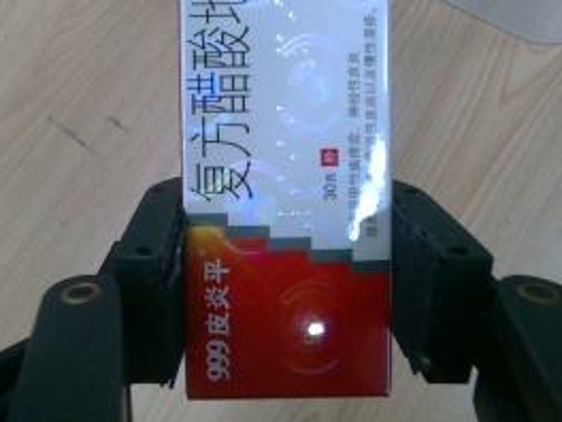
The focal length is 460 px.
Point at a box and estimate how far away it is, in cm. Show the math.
Location: (286, 107)
Edges: (183, 165), (388, 163)
Apparent size = √((388 − 183)² + (165 − 163)²) = 205 px
Physical size ≈ 4.0 cm
Distance from the camera = focal length × physical size ÷ apparent size = 460 × 4.0 ÷ 205 = 9.0 cm
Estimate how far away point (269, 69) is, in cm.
9.0
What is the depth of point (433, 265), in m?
0.07
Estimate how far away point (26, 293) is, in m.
0.25
